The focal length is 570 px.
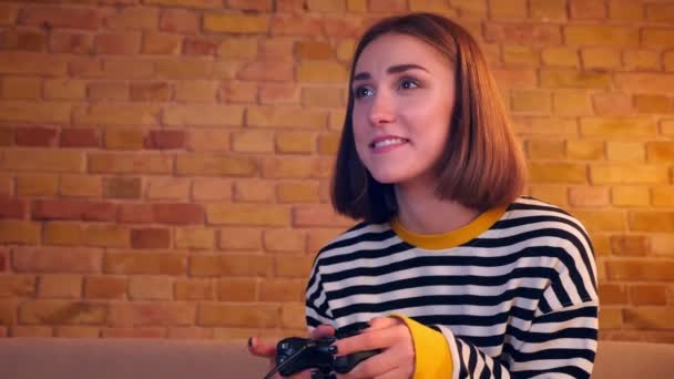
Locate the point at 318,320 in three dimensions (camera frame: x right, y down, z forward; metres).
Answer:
(-0.03, 0.24, 1.06)

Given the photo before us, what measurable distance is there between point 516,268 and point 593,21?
1.40 m

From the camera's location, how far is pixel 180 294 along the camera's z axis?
5.76 ft

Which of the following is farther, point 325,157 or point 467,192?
point 325,157

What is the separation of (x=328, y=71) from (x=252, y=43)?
0.87ft

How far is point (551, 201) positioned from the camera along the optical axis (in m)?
1.84

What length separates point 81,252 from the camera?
1748 millimetres

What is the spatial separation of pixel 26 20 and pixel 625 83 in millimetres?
1959

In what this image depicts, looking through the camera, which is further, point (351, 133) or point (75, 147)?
point (75, 147)

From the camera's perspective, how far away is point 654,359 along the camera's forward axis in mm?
1266

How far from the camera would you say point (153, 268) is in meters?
1.76

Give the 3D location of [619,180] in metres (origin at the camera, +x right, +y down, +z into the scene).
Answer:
(0.92, -0.03, 1.86)

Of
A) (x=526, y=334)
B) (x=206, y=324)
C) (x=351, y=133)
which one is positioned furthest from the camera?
(x=206, y=324)

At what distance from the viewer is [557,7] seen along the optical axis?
1.93 m

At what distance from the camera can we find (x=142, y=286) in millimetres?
1751

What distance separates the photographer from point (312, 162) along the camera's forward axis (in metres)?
1.83

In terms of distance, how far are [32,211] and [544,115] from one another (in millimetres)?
1648

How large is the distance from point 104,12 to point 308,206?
0.91 metres

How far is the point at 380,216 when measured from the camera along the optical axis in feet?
3.46

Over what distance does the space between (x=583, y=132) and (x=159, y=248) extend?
1.41 metres

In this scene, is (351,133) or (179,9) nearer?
(351,133)

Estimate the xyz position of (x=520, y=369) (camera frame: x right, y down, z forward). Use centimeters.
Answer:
(26, 26, 82)

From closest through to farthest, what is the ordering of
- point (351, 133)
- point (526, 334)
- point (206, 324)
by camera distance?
1. point (526, 334)
2. point (351, 133)
3. point (206, 324)
